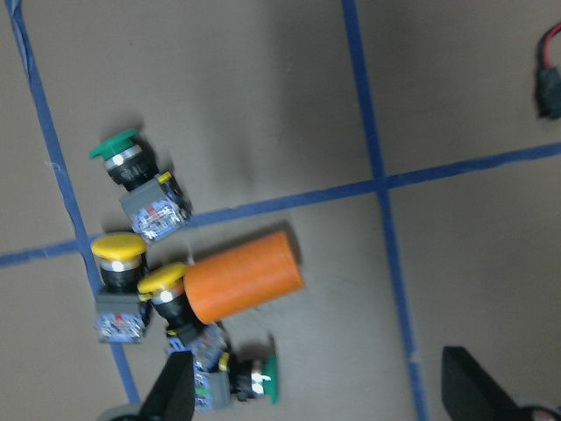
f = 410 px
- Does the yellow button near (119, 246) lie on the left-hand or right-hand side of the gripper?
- Left.
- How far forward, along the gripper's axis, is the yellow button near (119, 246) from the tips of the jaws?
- 13.6 cm.
